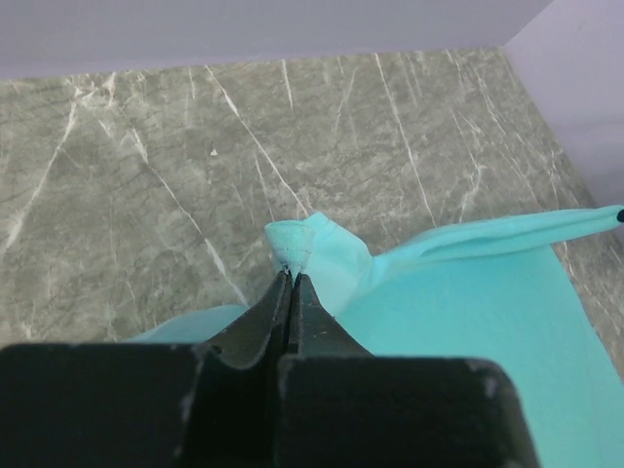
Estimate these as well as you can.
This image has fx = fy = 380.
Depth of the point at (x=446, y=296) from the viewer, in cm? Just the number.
39.8

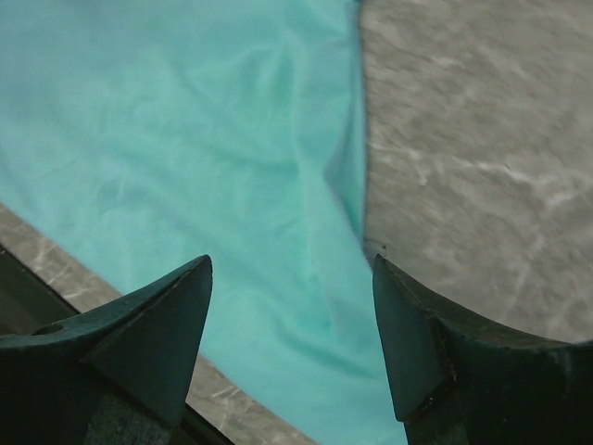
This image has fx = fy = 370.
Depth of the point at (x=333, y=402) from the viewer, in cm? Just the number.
29.4

